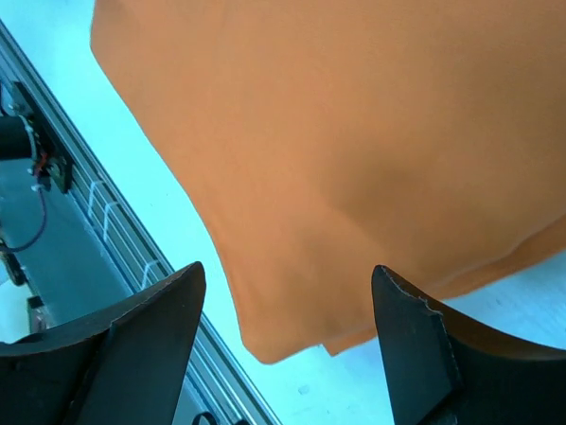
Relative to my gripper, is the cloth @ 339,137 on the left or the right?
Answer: Right for the cloth @ 339,137.
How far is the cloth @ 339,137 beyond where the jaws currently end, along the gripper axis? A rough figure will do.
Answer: 7 centimetres forward.
